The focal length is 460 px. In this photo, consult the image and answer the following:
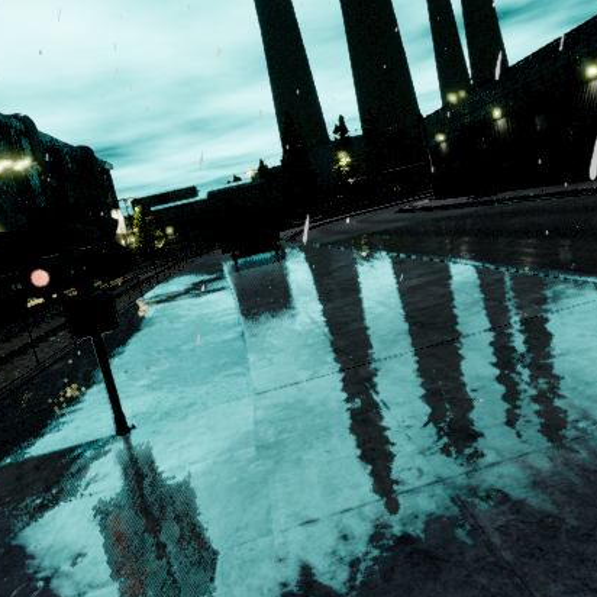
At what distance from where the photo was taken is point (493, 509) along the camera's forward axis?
285 centimetres

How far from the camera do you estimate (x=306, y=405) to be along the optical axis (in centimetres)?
495

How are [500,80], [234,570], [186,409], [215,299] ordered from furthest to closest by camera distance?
[500,80], [215,299], [186,409], [234,570]

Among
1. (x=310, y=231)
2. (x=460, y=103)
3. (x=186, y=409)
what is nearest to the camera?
(x=186, y=409)

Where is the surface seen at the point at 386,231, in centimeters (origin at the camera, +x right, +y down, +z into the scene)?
(512, -401, 2660)

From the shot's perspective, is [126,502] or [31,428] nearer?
[126,502]

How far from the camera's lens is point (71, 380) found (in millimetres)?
9107

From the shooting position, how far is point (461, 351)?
5.34 m

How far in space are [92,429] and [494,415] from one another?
5263 mm

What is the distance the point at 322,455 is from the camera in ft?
12.8

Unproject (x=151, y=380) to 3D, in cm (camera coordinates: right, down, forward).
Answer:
(-259, 140, 841)

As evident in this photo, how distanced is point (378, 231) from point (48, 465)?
81.0ft

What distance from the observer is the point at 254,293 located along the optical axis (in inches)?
521

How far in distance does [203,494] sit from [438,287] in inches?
241

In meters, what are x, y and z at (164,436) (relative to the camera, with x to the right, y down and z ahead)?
(-1.40, 1.42, 5.04)

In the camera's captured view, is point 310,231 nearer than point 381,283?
No

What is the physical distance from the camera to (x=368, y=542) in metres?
2.85

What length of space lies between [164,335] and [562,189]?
21.7 m

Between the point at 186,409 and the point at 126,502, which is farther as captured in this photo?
the point at 186,409

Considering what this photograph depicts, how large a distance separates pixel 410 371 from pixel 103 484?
318 cm

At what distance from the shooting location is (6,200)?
1492 inches

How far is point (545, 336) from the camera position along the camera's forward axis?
5155 mm

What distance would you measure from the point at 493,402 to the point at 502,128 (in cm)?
3252
